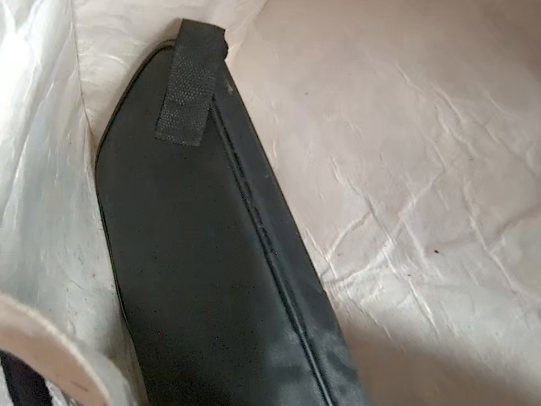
1. Distance between pixel (274, 32) and pixel (156, 57) please
Use mm.
82
2. Which is closer to the camera if you compare pixel (101, 22) and pixel (481, 329)?
pixel (101, 22)
3. How far is pixel (369, 213) away from pixel (449, 251), in mm?
39
